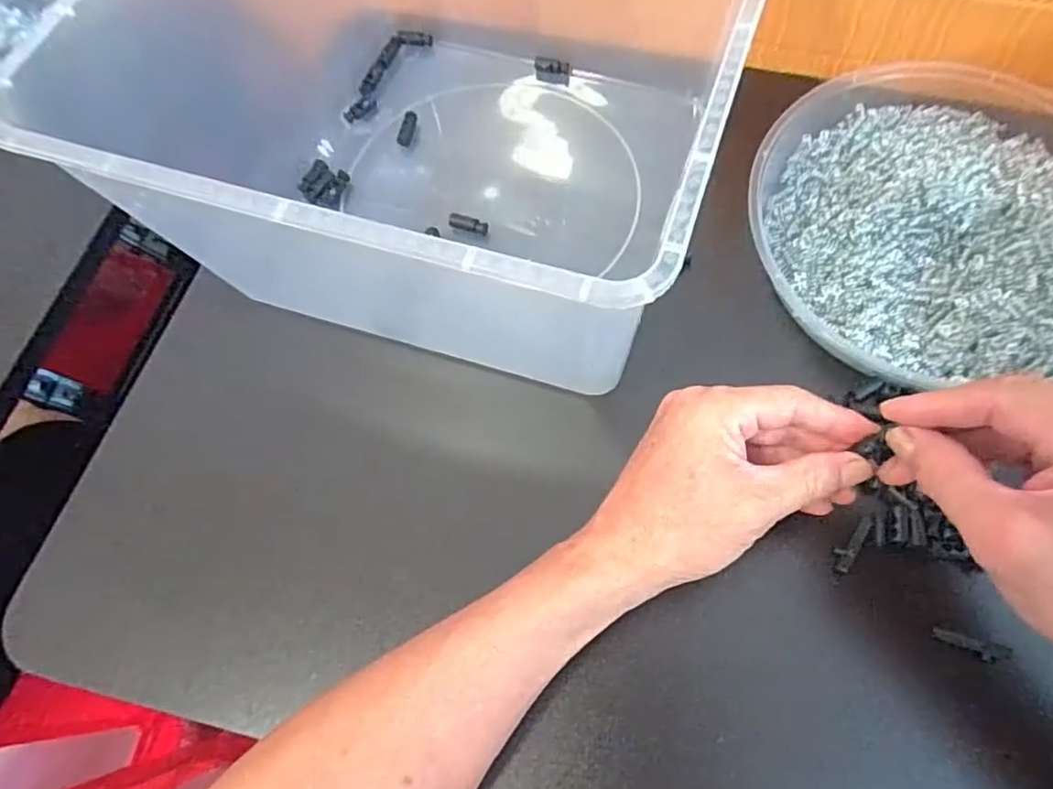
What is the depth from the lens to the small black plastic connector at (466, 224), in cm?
39.3
